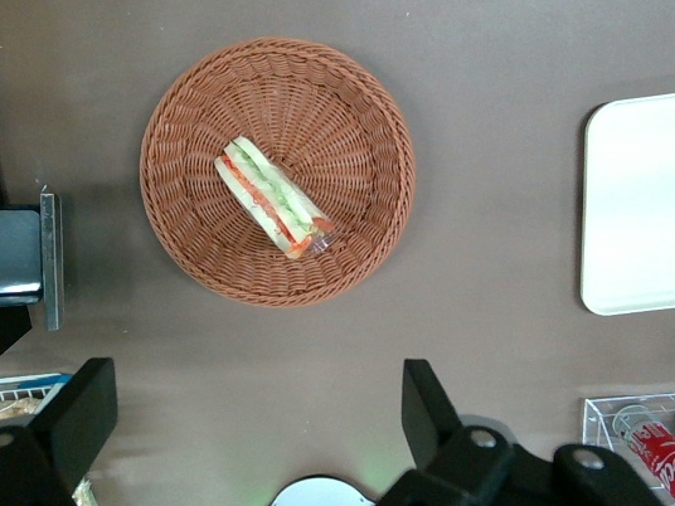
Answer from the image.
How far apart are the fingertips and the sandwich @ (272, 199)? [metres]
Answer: 0.333 metres.
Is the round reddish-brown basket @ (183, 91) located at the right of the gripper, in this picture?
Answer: Nope.
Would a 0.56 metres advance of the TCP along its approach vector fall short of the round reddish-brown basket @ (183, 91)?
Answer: Nope.
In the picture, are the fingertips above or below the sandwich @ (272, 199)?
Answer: Below.
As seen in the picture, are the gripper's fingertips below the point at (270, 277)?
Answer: Yep.
